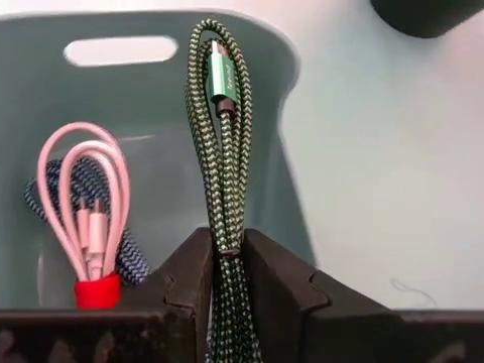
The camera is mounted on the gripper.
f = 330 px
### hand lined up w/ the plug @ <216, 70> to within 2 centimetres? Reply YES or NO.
NO

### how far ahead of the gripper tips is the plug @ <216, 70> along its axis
Measured along the approach axis, the fingertips are short of the plug @ <216, 70> by 1.9 centimetres.

